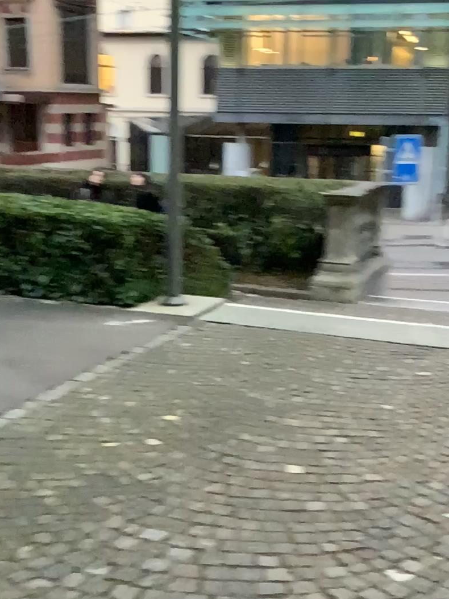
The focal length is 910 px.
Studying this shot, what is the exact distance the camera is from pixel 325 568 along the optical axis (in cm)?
312

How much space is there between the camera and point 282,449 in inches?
169

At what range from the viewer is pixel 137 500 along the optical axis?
11.9ft

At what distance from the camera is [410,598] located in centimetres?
293

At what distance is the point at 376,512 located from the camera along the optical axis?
360 cm

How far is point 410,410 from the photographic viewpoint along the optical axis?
193 inches
